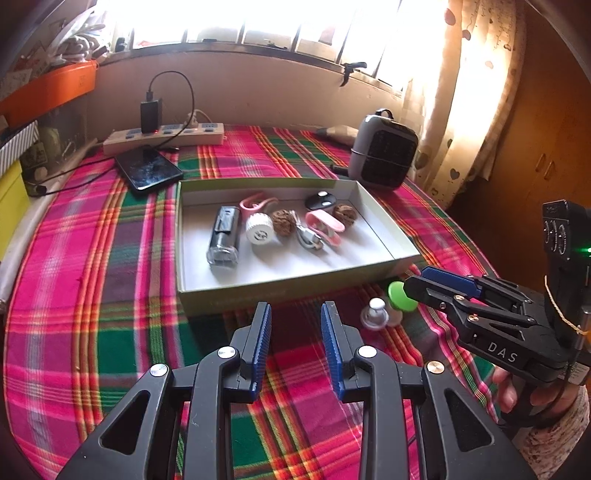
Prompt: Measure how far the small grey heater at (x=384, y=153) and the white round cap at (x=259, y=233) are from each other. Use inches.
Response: 10.4

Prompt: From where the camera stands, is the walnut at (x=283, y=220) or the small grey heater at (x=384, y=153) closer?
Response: walnut

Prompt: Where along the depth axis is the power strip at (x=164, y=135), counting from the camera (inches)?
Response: 13.0

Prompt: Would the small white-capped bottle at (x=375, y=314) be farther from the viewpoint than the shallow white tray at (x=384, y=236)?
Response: Nope

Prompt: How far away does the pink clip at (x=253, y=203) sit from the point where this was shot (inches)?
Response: 9.9

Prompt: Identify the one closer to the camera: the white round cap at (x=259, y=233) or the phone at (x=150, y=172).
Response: white round cap

